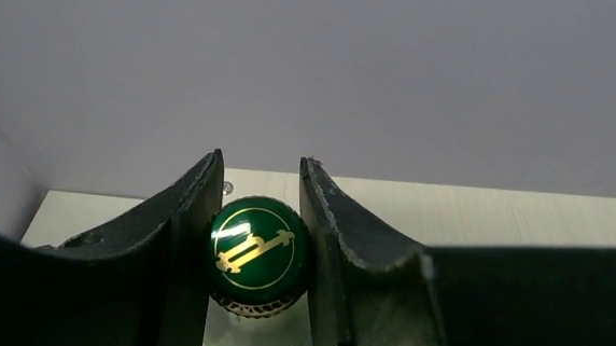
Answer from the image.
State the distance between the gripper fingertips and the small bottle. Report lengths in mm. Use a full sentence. The distance separating the small bottle from the fingertips is 47 mm.
